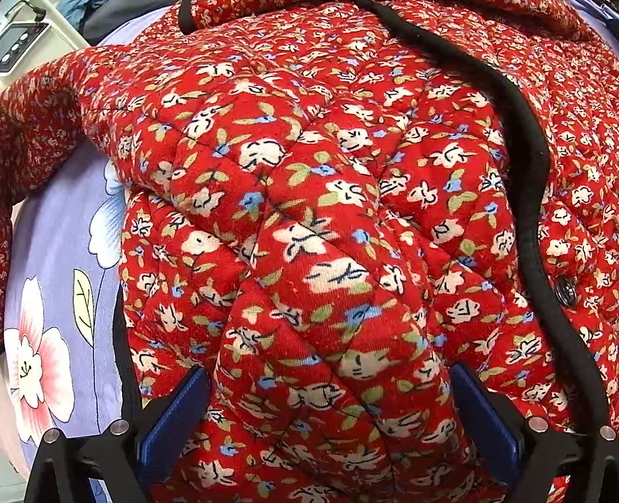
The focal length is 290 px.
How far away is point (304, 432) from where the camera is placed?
0.076m

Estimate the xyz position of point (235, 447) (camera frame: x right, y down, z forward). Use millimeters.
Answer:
(-28, 68, 82)

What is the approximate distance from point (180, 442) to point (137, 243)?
79 mm

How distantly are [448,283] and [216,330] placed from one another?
80 mm

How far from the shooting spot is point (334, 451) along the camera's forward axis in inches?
2.89

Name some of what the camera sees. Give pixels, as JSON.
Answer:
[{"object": "red floral quilted jacket", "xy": [330, 229]}]

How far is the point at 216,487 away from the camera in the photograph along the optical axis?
75 mm

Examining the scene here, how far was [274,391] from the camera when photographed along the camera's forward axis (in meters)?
0.074

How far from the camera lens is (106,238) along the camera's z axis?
0.154 metres

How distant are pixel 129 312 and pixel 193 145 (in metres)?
0.073

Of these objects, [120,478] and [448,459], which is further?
[448,459]

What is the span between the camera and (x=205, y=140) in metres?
0.088

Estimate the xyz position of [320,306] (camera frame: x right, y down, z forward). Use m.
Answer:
(0.003, 0.013, 0.068)

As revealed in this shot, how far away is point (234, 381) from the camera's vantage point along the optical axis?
78 millimetres

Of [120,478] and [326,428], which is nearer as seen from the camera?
[120,478]

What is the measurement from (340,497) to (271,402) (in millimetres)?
53

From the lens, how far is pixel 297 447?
0.259 ft
